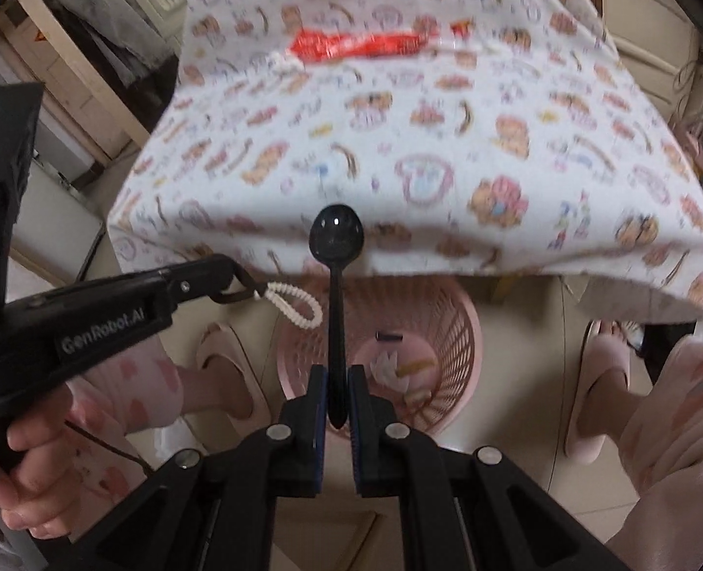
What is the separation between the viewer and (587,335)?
44.3cm

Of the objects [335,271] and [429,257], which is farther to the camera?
[429,257]

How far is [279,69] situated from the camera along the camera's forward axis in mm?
267

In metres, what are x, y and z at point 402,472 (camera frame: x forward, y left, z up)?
(0.064, -0.014, -0.047)

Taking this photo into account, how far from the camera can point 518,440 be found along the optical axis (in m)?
0.412

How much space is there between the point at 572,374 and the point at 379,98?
21.57 inches

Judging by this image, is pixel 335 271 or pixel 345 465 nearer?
pixel 335 271

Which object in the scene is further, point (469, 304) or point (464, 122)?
point (469, 304)

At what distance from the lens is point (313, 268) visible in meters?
0.240

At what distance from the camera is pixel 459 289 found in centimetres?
33.5

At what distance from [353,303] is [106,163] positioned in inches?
93.28

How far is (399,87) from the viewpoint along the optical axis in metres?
0.201

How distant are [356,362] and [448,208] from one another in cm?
44.0

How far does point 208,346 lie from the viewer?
56.0 cm

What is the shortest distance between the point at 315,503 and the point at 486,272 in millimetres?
507

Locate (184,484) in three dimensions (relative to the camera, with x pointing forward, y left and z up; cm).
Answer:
(4.9, 3.7, -4.5)

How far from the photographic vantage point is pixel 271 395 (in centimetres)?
55.9
